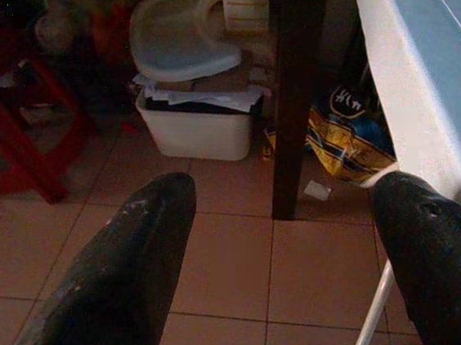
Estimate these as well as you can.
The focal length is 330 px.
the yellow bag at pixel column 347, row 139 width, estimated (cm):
16.6
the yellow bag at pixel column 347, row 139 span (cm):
24.1
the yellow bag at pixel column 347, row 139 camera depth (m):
0.830
